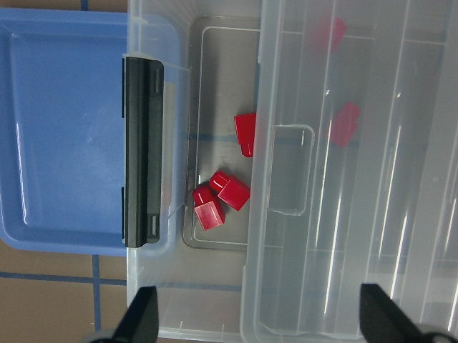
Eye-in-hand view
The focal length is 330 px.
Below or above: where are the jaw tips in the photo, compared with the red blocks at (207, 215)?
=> below
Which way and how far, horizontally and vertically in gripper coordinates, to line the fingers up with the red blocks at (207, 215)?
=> left: 1.8 inches and down: 1.3 inches
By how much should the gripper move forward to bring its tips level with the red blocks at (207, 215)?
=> 11.4 inches
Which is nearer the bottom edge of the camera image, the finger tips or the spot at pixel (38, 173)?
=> the finger tips
